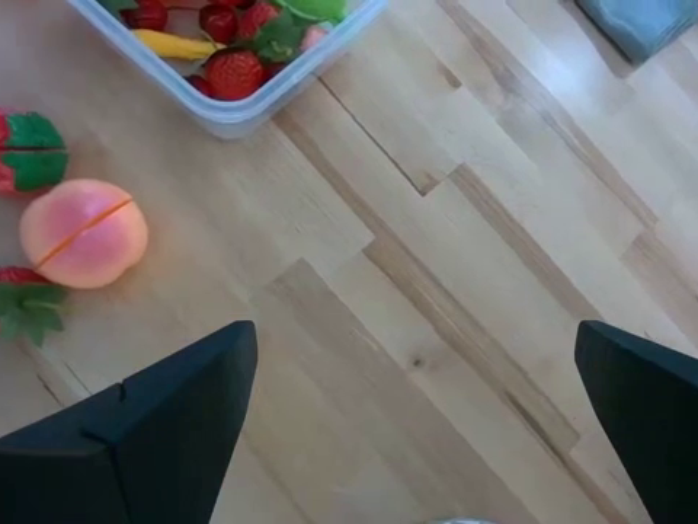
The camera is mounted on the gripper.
To move the strawberry at pixel (18, 299) off the picture by the shortest route, should it be slid right or left?
Left

To tow the peach ball at pixel (83, 223) further from the centre of the photo, which side of it should the rope be tied to, left or right?
Left

